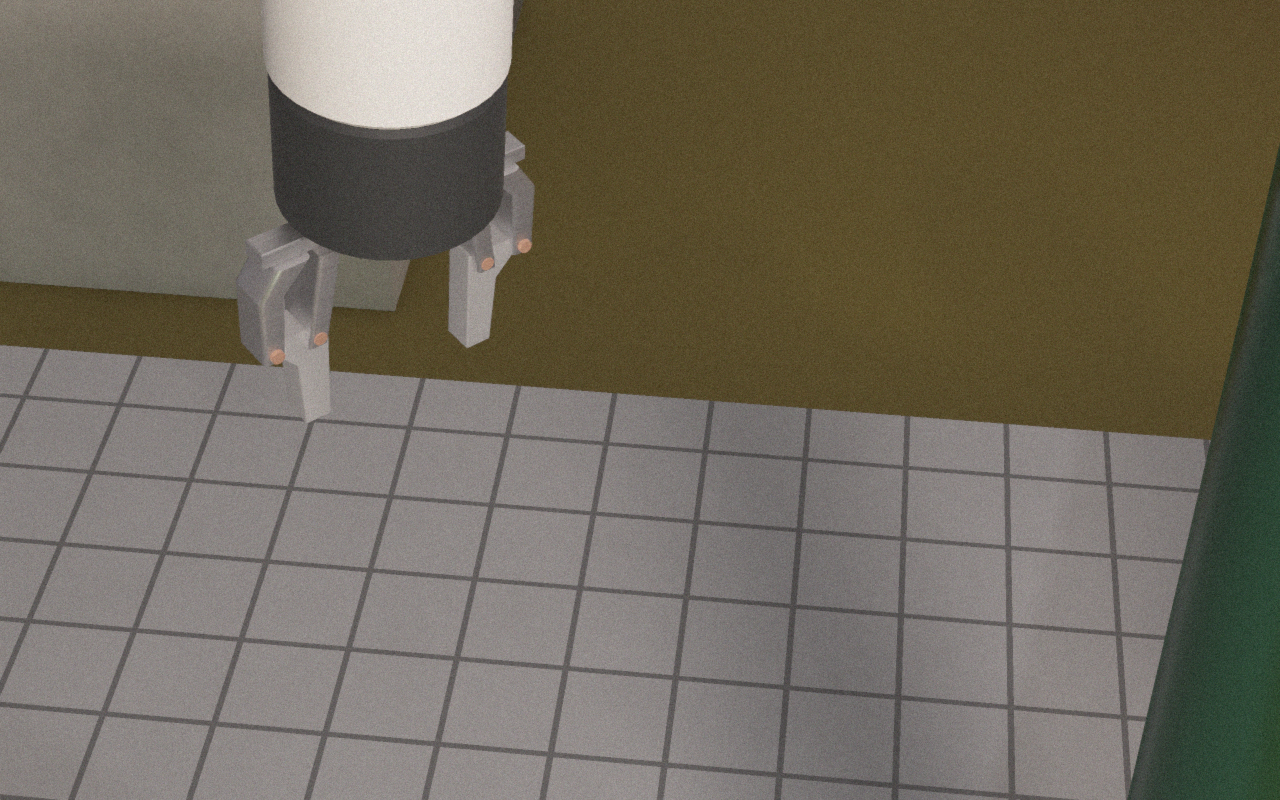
I need to know: is the point at (1224, 561) over 190 mm from the camera? Answer yes or no.
Yes.

I need to know: is the point at (669, 267) over 1400 mm from the camera? Answer yes or no.
Yes.

I need to know: is the point at (321, 342) over 500 mm from the camera? Answer yes or no.
Yes.

I need to know: is the point at (447, 91) over 300 mm from the camera? Answer yes or no.
Yes.

I need to know: is the point at (94, 375) over 610 mm from the camera? Answer yes or no.
Yes.

I need to know: is the point at (267, 10) over 480 mm from the camera? Answer yes or no.
Yes.

So how far away from us is the point at (1238, 464) in this picture, in mm? No need to be exact. Answer in a sentence.
That's 362 mm.

What distance is there between the point at (321, 342) and the point at (94, 375), in mm? No need to be exact. Tell me briefly.
About 346 mm apart.

